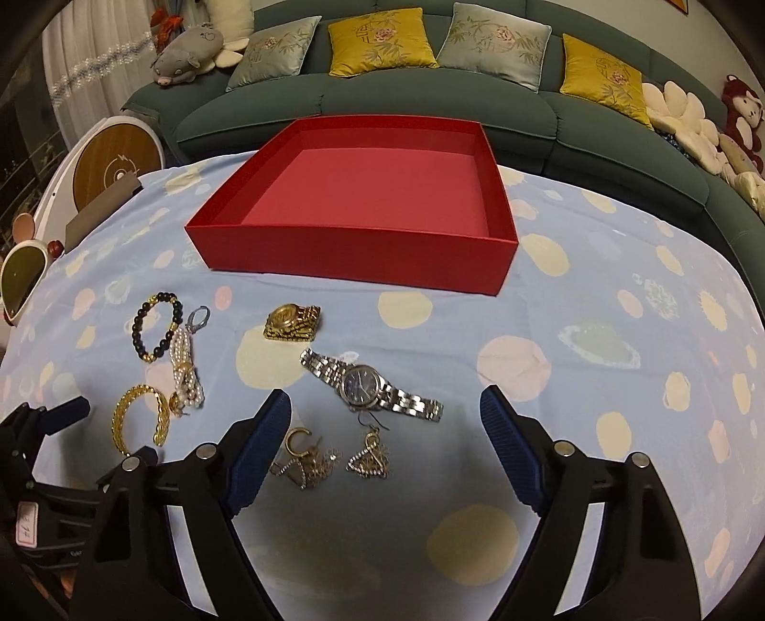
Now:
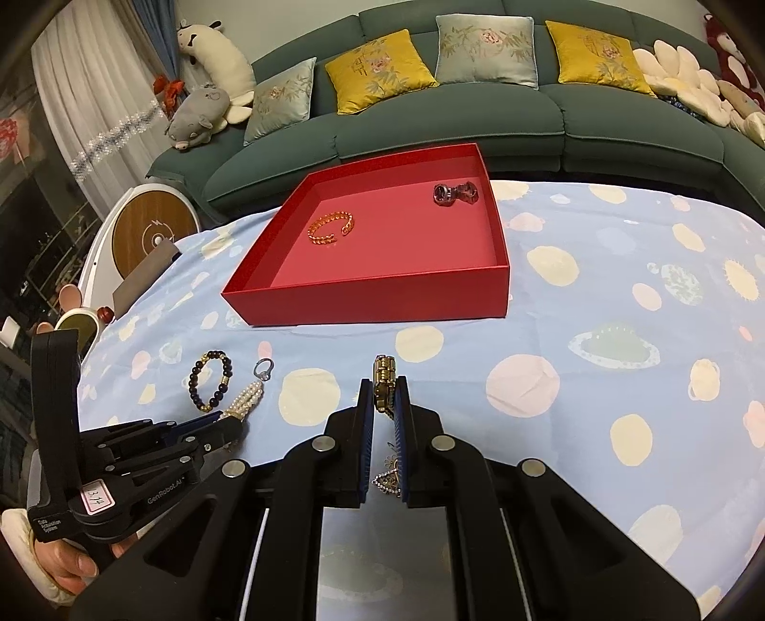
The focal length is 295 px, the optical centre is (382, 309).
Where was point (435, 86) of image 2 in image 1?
[435, 67]
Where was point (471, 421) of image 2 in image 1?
[459, 399]
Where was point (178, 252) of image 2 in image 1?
[140, 186]
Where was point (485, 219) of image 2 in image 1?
[480, 195]
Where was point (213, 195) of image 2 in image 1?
[185, 136]
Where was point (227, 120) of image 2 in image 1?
[216, 63]
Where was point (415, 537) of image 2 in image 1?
[396, 527]
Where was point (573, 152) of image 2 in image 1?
[559, 159]
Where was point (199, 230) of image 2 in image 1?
[164, 168]
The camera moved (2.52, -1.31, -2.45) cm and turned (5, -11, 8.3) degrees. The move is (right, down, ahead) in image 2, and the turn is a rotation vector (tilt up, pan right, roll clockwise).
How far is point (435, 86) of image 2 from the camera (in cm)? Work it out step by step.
Same point in image 1: (435, 67)
Lens distortion: too large to triangulate
Depth by eye ~ 89.5 cm
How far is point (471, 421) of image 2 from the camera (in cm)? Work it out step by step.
Same point in image 1: (459, 399)
Lens distortion: too large to triangulate
Depth by eye ~ 16.2 cm
